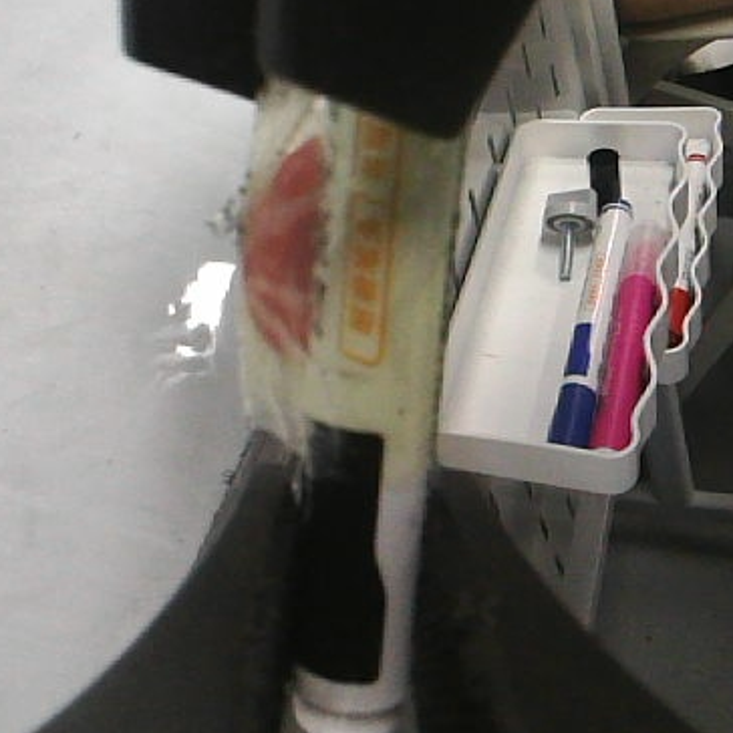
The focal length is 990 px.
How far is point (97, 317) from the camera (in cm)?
21.3
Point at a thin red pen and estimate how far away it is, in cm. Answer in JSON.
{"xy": [689, 250], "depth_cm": 46.7}
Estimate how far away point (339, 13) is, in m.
0.079
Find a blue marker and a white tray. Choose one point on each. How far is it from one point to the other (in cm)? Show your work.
Blue marker: pixel (589, 321), depth: about 42.6 cm
White tray: pixel (494, 421), depth: about 41.1 cm
Difference across the image: about 5.9 cm
Depth difference = 42.6 - 41.1 = 1.5 cm
Distance = sqrt(difference across the image^2 + depth difference^2) = sqrt(5.9^2 + 1.5^2) = 6.1 cm
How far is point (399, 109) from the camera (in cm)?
8.4
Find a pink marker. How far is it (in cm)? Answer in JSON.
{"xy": [629, 351], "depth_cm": 40.7}
